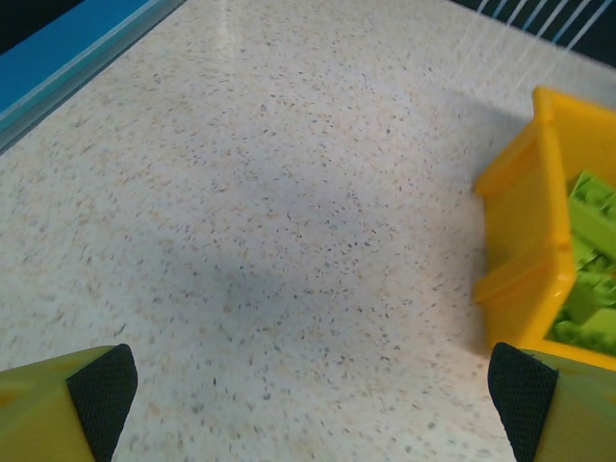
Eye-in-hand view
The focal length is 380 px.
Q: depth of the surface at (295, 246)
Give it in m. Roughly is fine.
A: 0.24 metres.
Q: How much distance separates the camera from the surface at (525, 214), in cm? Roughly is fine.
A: 22 centimetres.
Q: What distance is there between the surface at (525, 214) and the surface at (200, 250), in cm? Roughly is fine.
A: 20 centimetres.
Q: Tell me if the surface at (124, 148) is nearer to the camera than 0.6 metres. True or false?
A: True.
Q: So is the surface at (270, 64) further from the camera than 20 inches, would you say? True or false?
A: False.
